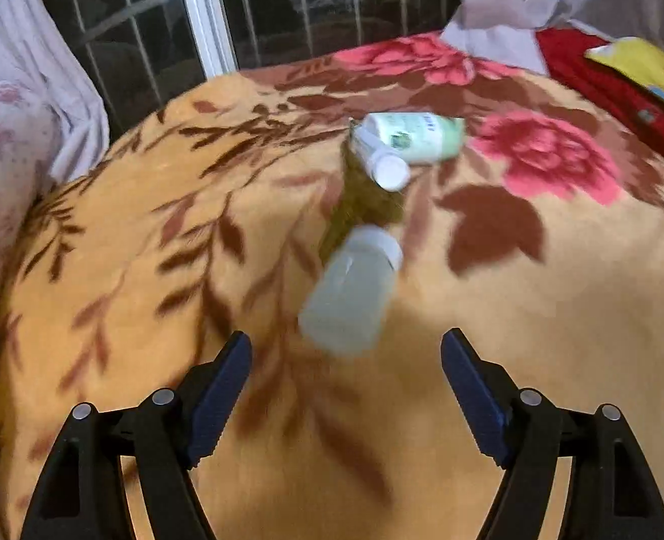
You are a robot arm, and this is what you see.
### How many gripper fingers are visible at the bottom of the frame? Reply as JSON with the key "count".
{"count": 2}

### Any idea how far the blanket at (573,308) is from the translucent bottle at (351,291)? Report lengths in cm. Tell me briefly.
It's about 15.0 cm.

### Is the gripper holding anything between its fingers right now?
No, nothing is gripped.

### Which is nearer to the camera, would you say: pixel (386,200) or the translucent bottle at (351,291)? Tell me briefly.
Closer: the translucent bottle at (351,291)

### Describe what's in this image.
A two-fingered black gripper with dark blue pads faces a tan floral blanket with a few small bottles or containers lying on it, with a dark window and light curtains behind.

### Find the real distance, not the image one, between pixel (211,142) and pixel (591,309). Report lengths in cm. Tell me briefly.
approx 40.4 cm

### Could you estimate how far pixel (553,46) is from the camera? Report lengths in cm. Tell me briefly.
It's about 34.3 cm away.

